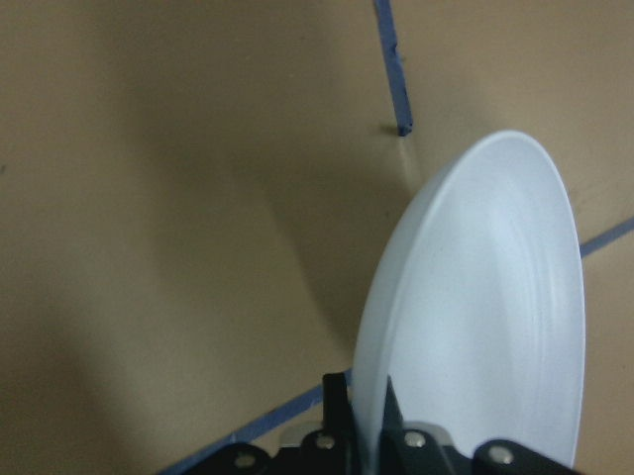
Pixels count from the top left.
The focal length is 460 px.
<question>Can you see whether the spot at pixel [227, 332] or the spot at pixel [524, 80] is farther from the camera?</question>
<answer>spot at pixel [524, 80]</answer>
<question>Give the 3D distance separating the spot at pixel [524, 80] and the spot at pixel [498, 257]. Use inches. No need to be exact. Digits only.</question>
<answer>5</answer>
<question>What's the straight distance from the spot at pixel [575, 130] over to the spot at pixel [618, 328] in inches? No need to be exact. Digits only.</question>
<answer>6</answer>
<question>Which is more close to camera, the spot at pixel [618, 328] or the spot at pixel [498, 257]?</question>
<answer>spot at pixel [498, 257]</answer>
<question>how far is it the spot at pixel [227, 332] to the spot at pixel [603, 265]
Use inches. No need to be exact. Digits only.</question>
<answer>10</answer>
<question>depth of the spot at pixel [575, 130]
Use inches. No need to be exact. Digits only.</question>
<answer>12</answer>
<question>So how far away from us is the spot at pixel [83, 443] in this picture in inches? No need to be exact. Digits only.</question>
<answer>8</answer>
<question>camera to the spot at pixel [603, 265] distance pls
Use inches. No need to be exact. Digits only.</question>
<answer>13</answer>
